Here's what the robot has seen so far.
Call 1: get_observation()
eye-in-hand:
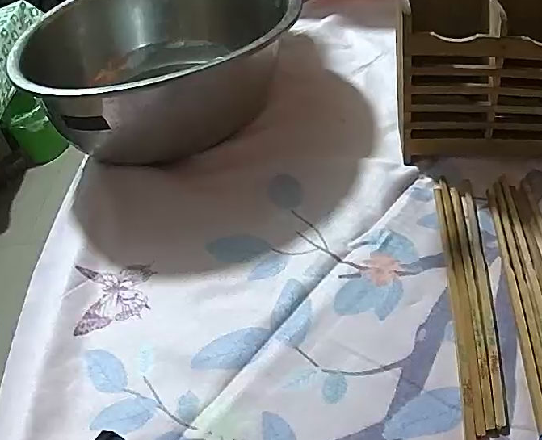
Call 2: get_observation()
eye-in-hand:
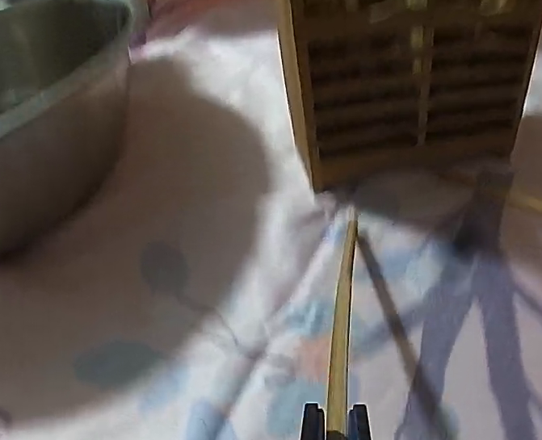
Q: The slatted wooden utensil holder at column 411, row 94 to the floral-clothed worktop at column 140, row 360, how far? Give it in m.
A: about 0.205 m
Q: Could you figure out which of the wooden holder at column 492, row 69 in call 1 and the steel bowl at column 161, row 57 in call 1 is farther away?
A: the steel bowl
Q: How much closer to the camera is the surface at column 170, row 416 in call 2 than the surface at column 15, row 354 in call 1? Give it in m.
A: 0.119 m
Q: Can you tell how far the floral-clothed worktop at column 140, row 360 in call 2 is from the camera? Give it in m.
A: about 0.243 m
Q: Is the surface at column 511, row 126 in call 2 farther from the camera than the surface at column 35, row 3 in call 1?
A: no
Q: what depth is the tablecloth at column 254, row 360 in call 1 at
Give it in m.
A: about 0.304 m
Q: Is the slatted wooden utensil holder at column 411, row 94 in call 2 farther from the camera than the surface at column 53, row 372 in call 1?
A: no
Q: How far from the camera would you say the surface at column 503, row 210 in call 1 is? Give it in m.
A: about 0.350 m
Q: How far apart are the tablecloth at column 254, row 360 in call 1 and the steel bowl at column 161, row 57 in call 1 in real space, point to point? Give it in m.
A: about 0.387 m
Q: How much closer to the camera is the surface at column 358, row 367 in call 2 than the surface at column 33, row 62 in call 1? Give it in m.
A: 0.209 m
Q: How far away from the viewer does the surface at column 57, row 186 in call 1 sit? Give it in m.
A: about 1.739 m
